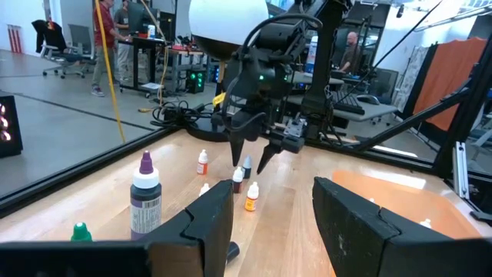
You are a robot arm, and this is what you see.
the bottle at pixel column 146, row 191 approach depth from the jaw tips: 14 cm
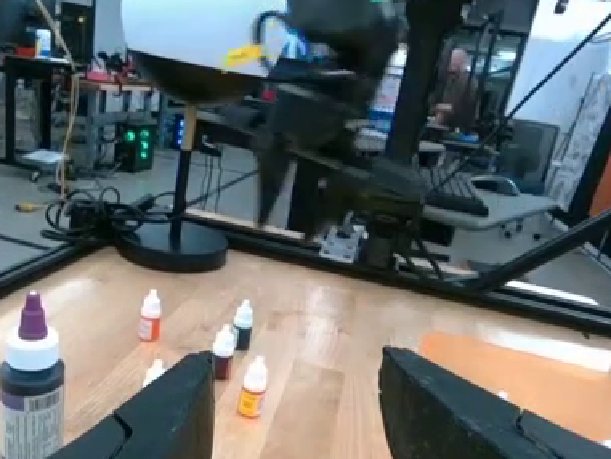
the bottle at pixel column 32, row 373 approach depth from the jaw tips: 14 cm
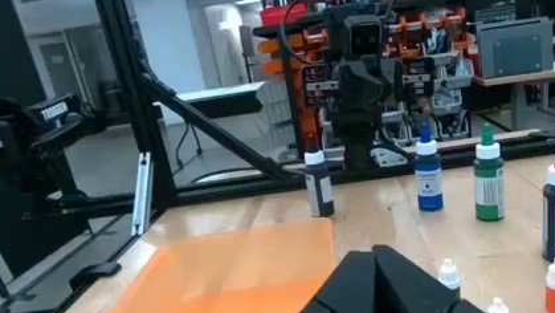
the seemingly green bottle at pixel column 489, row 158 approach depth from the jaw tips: 39 cm
